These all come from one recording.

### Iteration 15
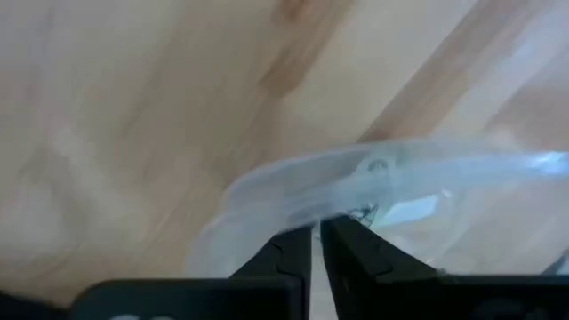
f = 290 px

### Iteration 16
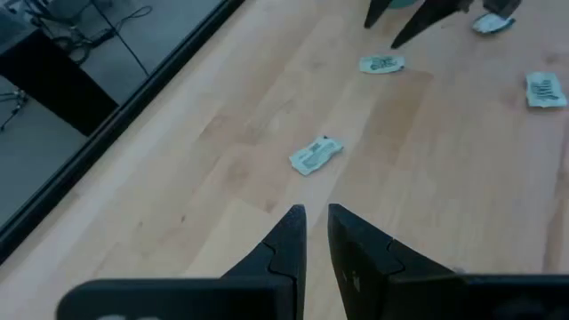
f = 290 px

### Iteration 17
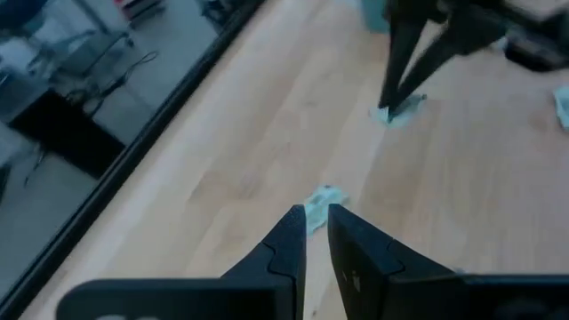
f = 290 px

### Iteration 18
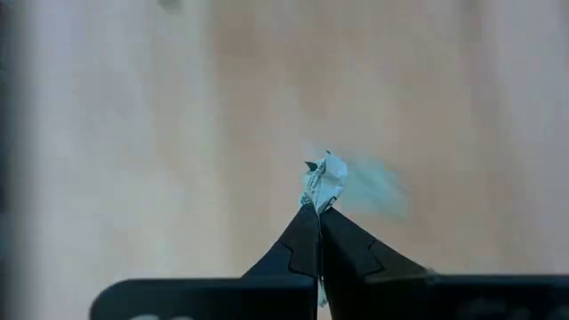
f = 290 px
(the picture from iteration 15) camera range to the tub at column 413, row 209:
0.150m.
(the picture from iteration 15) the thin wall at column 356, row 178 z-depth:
0.131m.
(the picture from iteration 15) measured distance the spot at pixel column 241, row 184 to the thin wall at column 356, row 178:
0.052m.
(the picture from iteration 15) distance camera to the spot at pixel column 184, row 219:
0.118m.
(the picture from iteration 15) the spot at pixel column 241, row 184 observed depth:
0.116m.
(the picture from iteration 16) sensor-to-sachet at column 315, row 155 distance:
0.330m.
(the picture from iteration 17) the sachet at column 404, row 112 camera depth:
0.210m.
